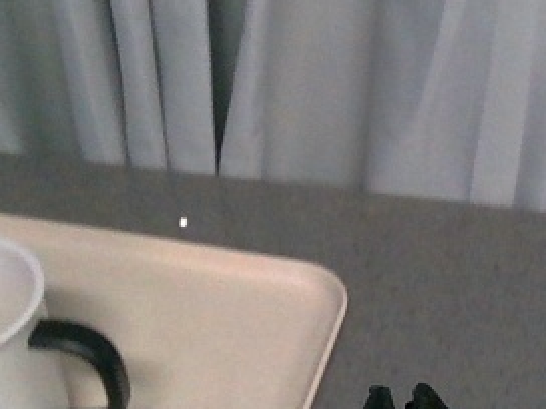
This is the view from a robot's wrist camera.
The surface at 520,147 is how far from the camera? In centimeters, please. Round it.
52 centimeters.
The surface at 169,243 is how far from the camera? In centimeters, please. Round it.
51 centimeters.
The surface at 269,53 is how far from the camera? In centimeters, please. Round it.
54 centimeters.
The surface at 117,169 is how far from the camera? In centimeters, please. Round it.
63 centimeters.
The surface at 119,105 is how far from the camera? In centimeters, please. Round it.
61 centimeters.
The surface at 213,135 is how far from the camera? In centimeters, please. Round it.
59 centimeters.
